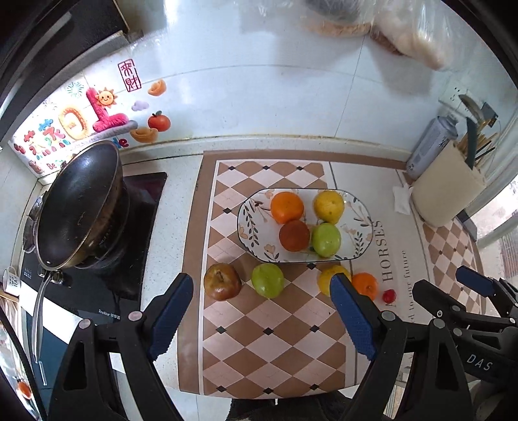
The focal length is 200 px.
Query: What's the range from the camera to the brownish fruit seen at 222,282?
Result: 30.1 cm
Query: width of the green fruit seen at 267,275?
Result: 5.4 cm
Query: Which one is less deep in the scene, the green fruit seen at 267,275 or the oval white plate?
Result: the green fruit
